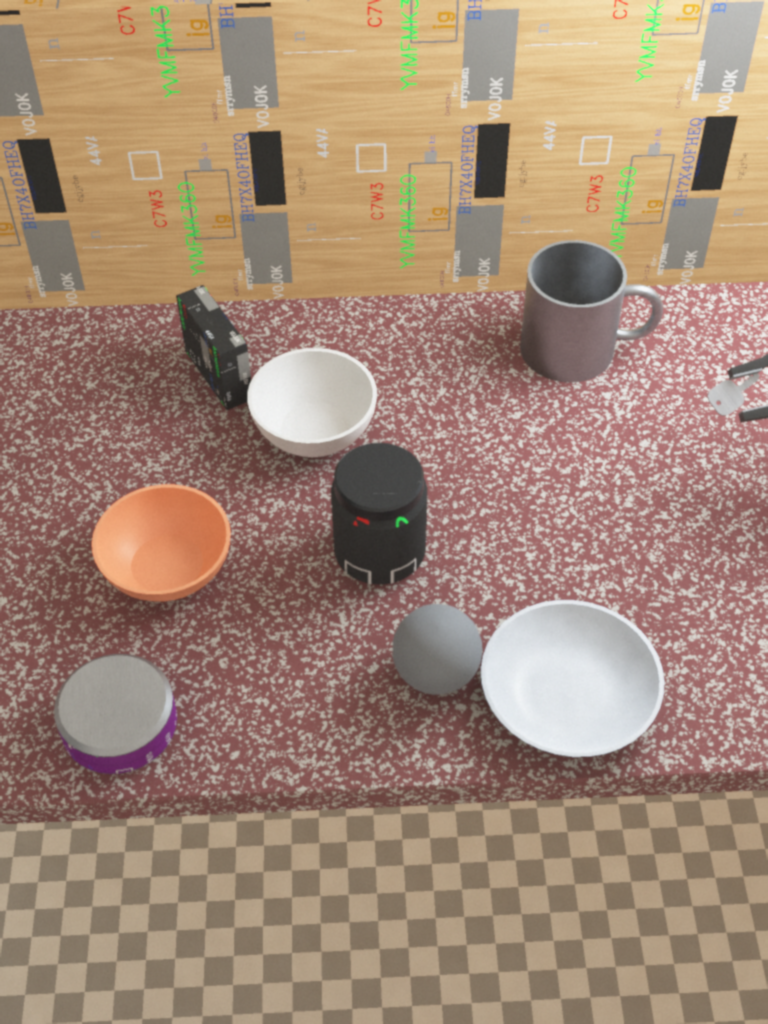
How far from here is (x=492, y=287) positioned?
161.0 cm

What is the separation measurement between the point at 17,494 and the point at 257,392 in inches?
8.61

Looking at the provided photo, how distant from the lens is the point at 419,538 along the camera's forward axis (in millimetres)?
1076

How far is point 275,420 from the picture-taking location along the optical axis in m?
1.200

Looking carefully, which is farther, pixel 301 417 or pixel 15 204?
pixel 15 204

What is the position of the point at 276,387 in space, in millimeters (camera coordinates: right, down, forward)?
(-93, -108, 1205)

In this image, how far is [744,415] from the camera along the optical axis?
1069 millimetres

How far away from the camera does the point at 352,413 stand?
1204 mm

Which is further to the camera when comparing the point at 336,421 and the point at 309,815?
the point at 309,815

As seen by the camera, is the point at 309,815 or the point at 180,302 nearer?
the point at 180,302

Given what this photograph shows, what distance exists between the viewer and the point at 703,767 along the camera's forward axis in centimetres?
100.1

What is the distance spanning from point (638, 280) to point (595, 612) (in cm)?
66.7

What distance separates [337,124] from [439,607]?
62.7 cm

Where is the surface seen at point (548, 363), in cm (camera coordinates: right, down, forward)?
(14.6, -13.1, 122.8)

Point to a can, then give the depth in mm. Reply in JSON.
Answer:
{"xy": [116, 713], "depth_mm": 992}

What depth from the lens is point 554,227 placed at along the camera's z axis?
60.77 inches

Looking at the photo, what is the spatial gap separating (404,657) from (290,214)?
2.218 ft

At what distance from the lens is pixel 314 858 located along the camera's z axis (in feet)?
6.236

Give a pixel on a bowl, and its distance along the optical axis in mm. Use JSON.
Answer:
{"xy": [312, 401], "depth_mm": 1219}
